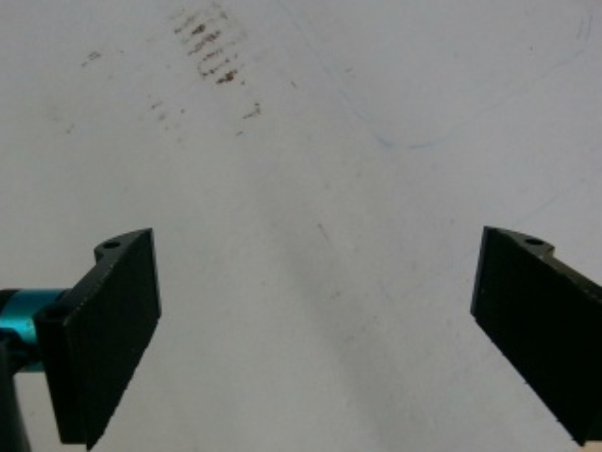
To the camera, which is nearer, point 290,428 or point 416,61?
point 290,428

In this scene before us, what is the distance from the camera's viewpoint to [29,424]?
24.5cm

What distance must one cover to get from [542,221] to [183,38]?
27.6 centimetres

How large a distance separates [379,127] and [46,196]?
0.23 metres

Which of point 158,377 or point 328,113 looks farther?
point 328,113

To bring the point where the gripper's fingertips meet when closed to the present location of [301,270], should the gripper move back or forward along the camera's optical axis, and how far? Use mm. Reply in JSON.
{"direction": "forward", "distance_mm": 150}

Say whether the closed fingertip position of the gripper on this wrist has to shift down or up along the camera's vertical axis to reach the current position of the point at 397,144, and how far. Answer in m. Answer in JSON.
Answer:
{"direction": "up", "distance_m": 0.061}

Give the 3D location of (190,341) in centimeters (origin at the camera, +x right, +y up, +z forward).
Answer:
(-7.0, -7.3, 25.5)

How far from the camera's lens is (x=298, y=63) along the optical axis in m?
0.29

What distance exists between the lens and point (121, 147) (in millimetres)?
279

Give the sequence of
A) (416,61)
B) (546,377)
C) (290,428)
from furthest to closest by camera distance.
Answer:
(416,61) > (290,428) > (546,377)

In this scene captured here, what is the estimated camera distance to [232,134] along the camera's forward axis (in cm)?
28.0

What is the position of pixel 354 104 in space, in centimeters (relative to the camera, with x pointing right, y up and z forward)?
(3.6, 8.3, 28.4)

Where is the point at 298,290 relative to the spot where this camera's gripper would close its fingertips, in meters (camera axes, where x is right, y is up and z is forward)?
(-0.003, -0.035, 0.148)

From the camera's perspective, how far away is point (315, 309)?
0.848 ft

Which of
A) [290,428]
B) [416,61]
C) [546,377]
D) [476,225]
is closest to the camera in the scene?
[546,377]

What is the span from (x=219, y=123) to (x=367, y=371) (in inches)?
7.47

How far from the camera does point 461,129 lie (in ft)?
0.92

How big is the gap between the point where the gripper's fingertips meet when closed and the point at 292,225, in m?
0.16

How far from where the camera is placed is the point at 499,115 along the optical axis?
282mm

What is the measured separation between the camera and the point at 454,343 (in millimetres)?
255

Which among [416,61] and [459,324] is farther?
[416,61]

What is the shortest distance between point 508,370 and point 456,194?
11.1 cm

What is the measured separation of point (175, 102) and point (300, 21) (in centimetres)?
10.7

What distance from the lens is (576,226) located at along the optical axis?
10.58 inches

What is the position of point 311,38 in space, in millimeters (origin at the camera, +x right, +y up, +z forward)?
(7, 134, 293)

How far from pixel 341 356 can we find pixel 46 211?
22.1cm
